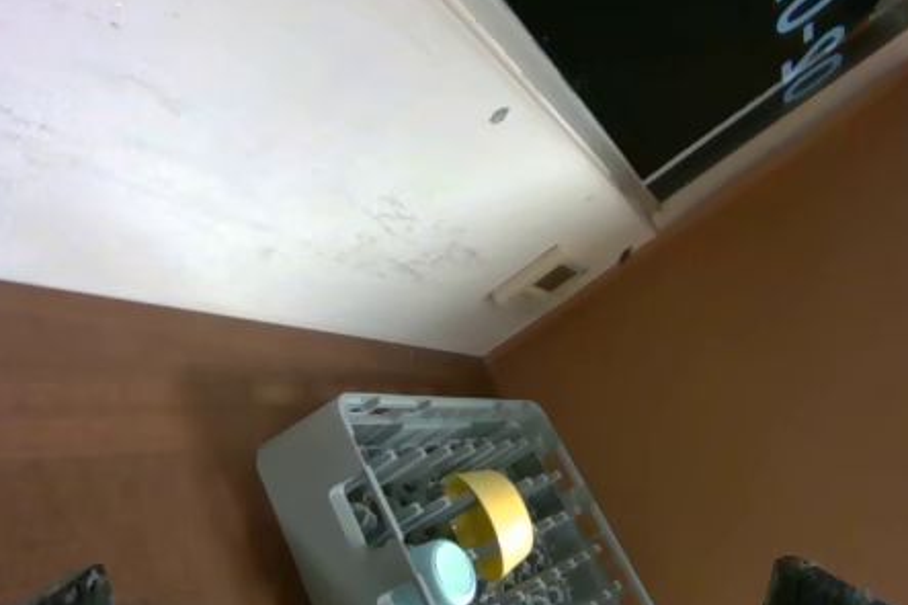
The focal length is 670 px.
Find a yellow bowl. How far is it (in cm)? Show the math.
Position in the image: (494, 523)
Opposite edges: (466, 472), (513, 566)
Span in the image = √((513 - 466)² + (566 - 472)²) = 105 px
Real span ≈ 10.3 cm
Distance from the camera = focal length × real span / span in the image = 670 × 10.3 / 105 = 65.7 cm
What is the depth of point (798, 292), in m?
0.958
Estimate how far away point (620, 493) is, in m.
1.045
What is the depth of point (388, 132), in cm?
55.1
